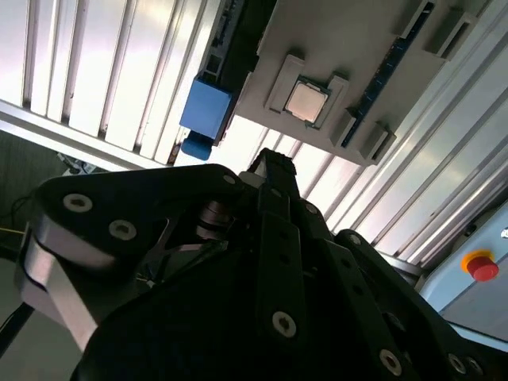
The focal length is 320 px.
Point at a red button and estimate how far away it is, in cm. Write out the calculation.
Location: (482, 269)
Edge pixels: (474, 278), (491, 260)
Span in pixels = sqrt((491 - 474)^2 + (278 - 260)^2) = 25 px
Real span ≈ 2.8 cm
Depth = focal length * real span / span in pixels = 320 * 2.8 / 25 = 35.8 cm
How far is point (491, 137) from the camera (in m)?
0.335
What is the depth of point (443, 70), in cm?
30.0
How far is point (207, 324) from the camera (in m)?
0.064
